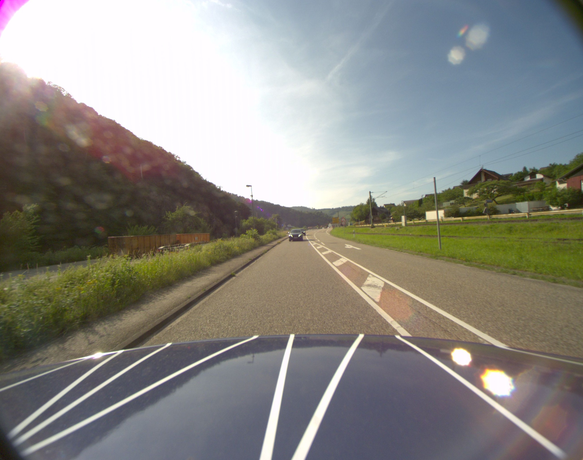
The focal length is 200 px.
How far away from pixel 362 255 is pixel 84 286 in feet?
38.7

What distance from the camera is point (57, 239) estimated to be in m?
62.9

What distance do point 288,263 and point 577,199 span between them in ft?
151

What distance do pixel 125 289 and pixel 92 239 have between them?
312 ft

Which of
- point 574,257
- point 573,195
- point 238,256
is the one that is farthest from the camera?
point 573,195

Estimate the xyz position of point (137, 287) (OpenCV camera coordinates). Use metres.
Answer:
(-3.99, 1.43, 5.27)

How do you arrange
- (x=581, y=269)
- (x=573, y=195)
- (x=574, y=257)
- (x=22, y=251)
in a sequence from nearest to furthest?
(x=581, y=269)
(x=574, y=257)
(x=22, y=251)
(x=573, y=195)

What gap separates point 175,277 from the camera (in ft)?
21.5

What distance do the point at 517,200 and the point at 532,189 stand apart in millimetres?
8776

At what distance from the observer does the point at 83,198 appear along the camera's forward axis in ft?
249

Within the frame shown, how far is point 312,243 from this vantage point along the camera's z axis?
23.2 meters

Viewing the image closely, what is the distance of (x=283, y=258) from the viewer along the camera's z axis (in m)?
12.1

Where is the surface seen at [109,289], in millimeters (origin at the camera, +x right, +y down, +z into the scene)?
(-4052, 1257, 4528)

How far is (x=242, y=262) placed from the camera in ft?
34.6

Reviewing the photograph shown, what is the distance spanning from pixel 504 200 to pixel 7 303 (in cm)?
7606

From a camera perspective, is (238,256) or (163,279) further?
(238,256)

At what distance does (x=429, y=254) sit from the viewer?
10.0m

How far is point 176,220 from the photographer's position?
37.8 m

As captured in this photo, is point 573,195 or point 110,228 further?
point 110,228

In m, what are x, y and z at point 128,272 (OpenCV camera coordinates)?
(-4.16, 1.01, 5.19)

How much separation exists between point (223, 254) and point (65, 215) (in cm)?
8948

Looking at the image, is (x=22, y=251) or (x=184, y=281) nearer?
(x=184, y=281)

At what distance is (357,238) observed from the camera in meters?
25.2
